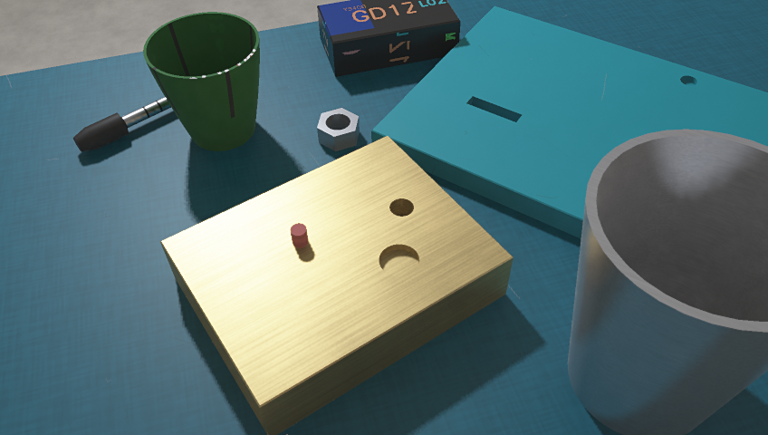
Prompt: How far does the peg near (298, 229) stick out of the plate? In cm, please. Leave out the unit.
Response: 0.8

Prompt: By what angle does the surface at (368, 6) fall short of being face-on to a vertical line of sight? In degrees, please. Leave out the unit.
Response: 0

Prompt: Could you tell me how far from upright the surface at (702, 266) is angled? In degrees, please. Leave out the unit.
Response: 8

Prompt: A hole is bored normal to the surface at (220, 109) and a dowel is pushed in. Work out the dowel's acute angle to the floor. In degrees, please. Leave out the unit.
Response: 11

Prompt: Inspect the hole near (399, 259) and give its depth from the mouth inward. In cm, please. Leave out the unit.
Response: 0.4

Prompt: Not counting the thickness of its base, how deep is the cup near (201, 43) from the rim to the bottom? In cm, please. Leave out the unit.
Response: 5.0

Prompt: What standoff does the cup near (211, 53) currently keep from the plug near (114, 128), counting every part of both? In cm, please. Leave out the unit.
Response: 1.2

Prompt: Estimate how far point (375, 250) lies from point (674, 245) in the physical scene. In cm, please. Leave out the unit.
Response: 11.0

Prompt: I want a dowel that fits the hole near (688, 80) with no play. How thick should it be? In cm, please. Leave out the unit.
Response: 0.9

